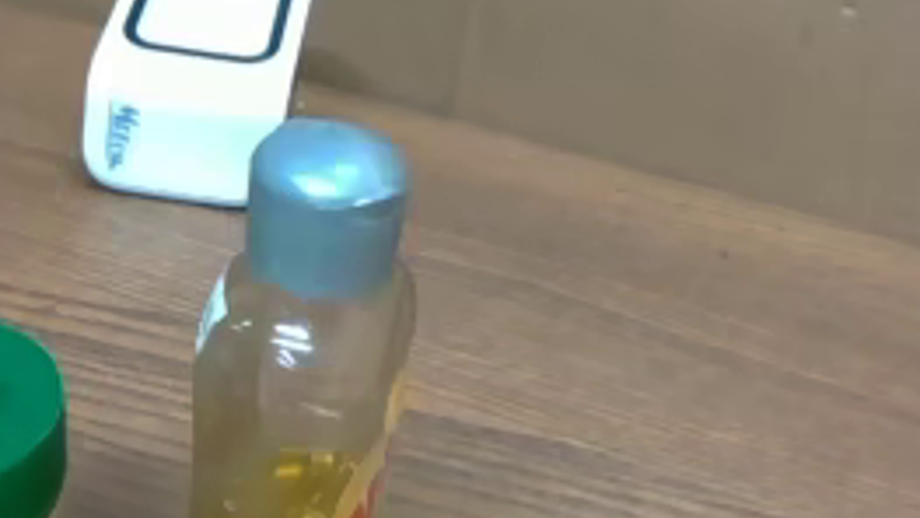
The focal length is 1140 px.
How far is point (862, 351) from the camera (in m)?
0.496
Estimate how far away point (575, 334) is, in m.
0.474
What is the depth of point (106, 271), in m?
0.460
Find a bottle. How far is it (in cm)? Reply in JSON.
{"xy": [313, 313], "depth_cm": 21.8}
